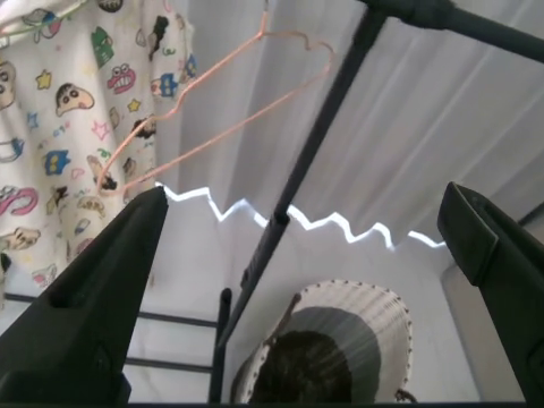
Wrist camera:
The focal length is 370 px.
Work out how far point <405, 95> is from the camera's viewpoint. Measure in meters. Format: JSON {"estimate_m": 1.059}
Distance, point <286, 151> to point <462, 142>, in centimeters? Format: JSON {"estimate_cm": 56.7}
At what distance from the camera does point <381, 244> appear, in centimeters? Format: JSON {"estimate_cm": 159.0}
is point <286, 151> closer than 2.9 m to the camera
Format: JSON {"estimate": true}
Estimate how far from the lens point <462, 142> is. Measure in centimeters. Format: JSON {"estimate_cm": 116.9}
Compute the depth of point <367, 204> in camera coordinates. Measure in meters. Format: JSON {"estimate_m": 1.453}
